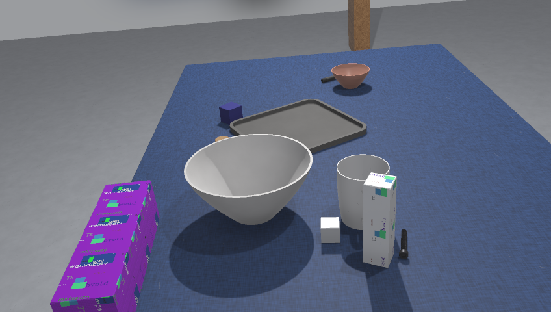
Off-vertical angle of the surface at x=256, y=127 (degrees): 90
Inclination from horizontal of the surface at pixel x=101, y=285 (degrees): 0
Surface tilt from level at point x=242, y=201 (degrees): 69
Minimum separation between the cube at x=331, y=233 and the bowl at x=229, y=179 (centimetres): 5.1
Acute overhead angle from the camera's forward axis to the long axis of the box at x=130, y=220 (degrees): 1
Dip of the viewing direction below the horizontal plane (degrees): 28
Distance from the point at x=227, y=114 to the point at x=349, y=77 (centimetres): 31.6
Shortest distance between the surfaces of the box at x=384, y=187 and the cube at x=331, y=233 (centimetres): 4.3
